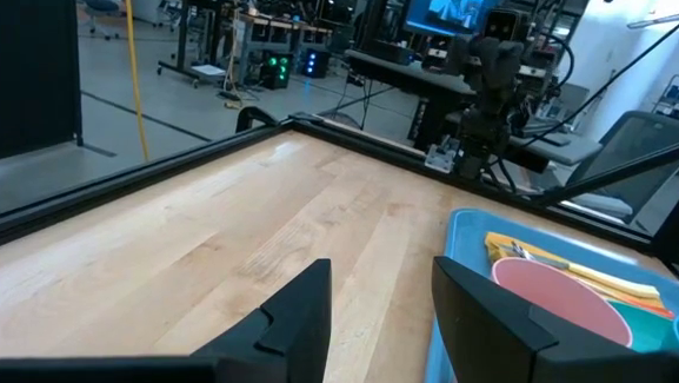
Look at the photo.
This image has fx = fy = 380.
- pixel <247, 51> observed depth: 368cm
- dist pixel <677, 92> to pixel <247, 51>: 412cm
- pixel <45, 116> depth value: 215cm
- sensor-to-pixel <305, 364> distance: 7cm
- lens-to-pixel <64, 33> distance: 216cm
